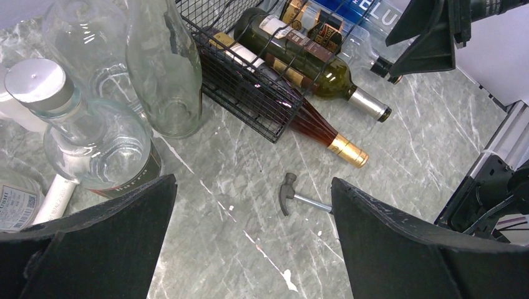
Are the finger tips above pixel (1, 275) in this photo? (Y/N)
Y
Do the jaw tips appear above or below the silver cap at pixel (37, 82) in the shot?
below
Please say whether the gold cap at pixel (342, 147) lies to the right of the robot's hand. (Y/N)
Y
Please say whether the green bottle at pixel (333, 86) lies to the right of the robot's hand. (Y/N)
Y
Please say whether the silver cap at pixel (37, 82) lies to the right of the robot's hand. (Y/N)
N
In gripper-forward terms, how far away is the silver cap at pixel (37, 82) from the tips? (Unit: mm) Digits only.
56
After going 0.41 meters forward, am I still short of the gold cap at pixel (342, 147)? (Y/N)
N
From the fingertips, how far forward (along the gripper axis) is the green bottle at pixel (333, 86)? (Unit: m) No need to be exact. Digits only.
0.28
